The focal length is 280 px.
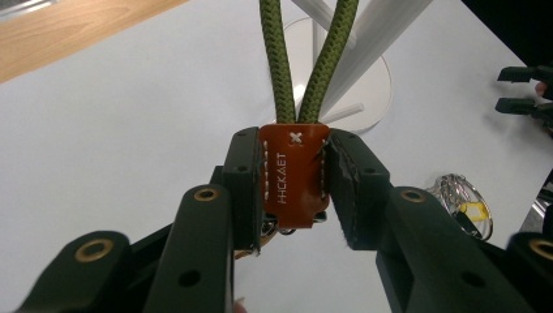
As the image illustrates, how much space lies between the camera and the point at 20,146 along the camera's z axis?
25.3 centimetres

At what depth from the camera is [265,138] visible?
98 millimetres

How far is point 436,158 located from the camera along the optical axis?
1.230ft

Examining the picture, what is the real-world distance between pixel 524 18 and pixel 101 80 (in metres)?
0.684

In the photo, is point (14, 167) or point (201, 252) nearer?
point (201, 252)

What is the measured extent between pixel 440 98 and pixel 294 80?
0.227 meters

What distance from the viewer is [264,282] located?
0.895ft

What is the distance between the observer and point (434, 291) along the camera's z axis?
5.0 centimetres

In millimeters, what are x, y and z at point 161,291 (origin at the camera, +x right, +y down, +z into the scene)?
(-20, 23, 48)

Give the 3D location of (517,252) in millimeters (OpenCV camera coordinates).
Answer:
(52, 21, 61)

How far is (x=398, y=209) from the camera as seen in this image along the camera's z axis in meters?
0.070

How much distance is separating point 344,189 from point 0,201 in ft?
0.971

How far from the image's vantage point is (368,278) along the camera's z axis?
0.301 metres

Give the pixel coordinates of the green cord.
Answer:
(278, 61)

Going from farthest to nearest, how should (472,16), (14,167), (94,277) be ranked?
(472,16) > (14,167) > (94,277)

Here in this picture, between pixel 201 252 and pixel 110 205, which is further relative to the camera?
pixel 110 205

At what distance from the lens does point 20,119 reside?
259 millimetres

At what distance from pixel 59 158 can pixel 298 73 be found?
26.3 centimetres
